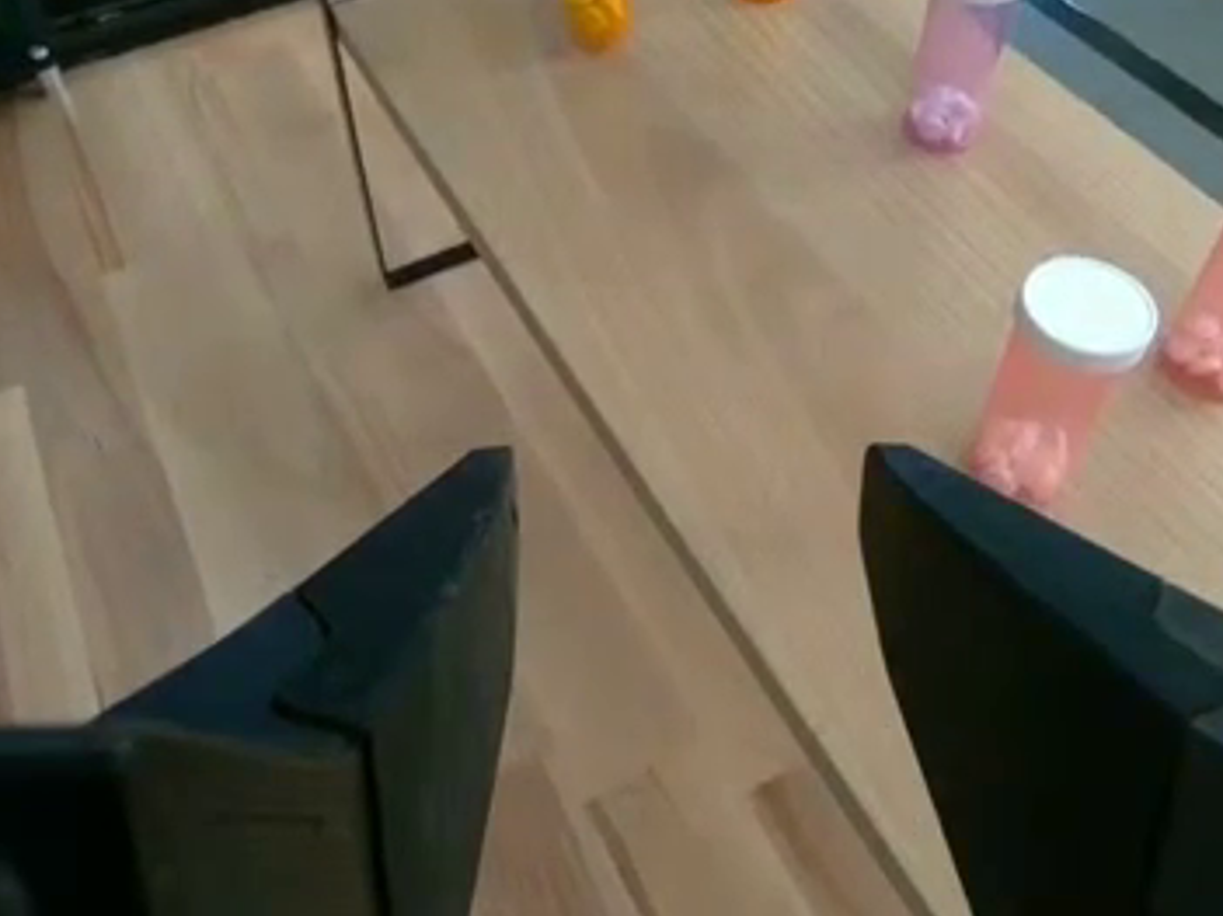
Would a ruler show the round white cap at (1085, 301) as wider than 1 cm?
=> yes
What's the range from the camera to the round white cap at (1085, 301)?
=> about 22.6 cm
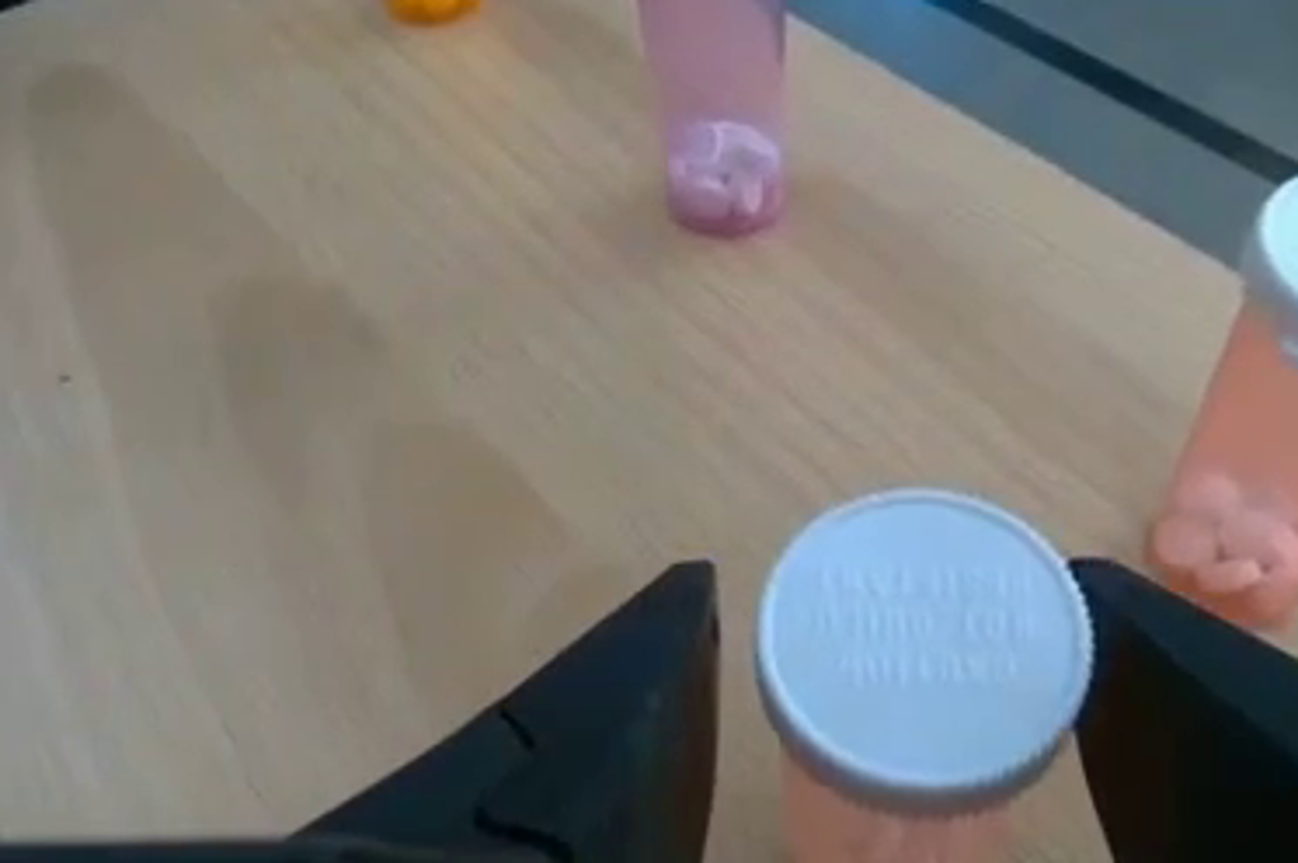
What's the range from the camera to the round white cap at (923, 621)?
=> about 8.6 cm
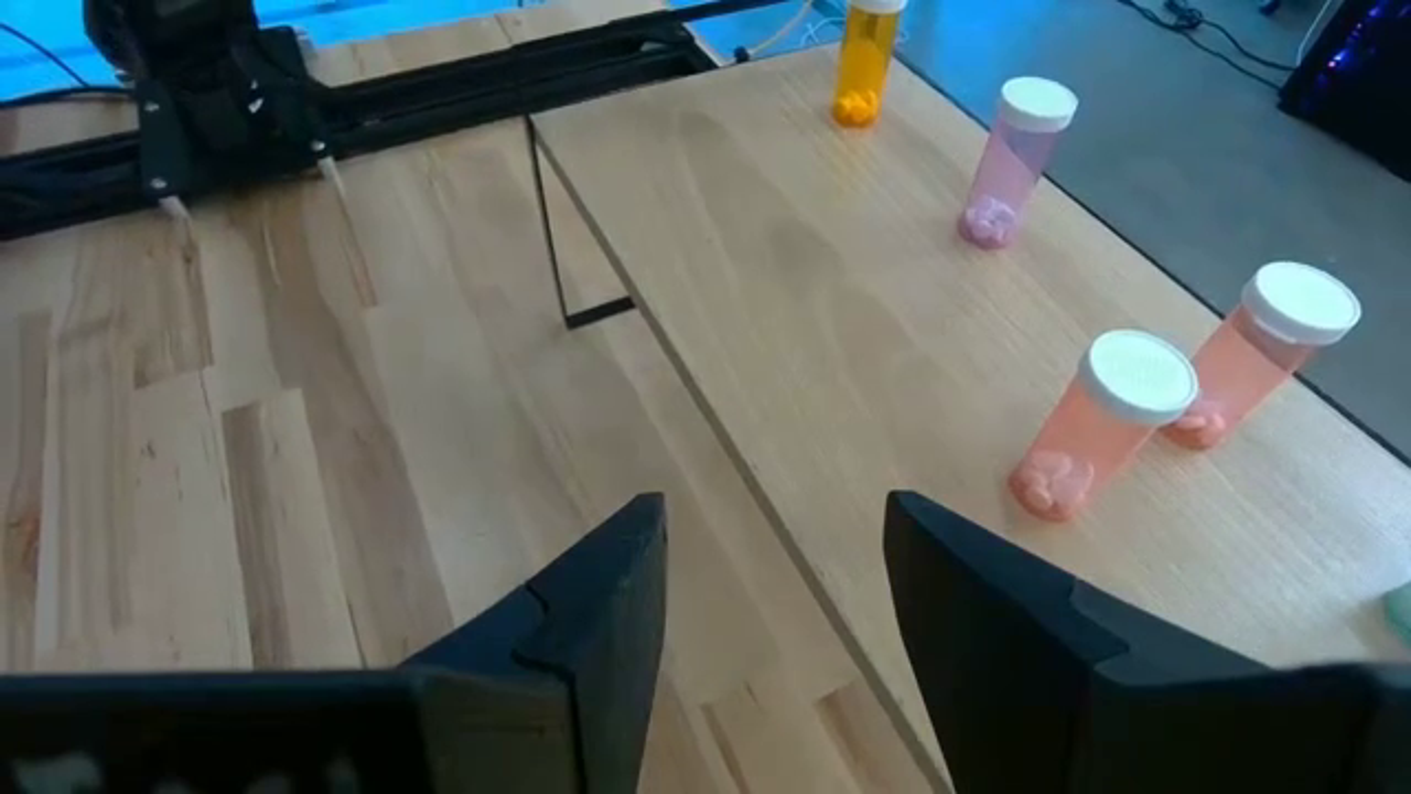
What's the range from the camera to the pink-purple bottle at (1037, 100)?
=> about 25.0 cm
